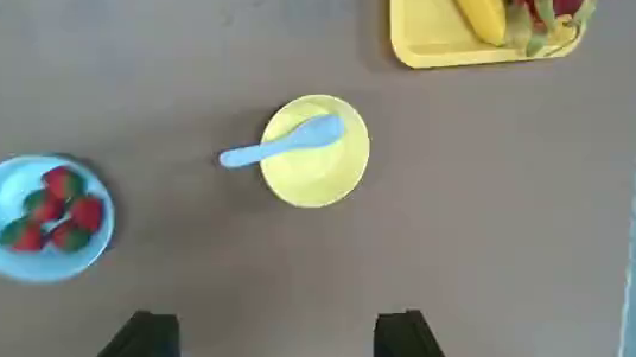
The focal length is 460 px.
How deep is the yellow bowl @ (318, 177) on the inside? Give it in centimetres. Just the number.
4
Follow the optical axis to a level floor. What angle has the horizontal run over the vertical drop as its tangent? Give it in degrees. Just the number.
24
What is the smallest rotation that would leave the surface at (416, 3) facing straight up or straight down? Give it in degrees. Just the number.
1
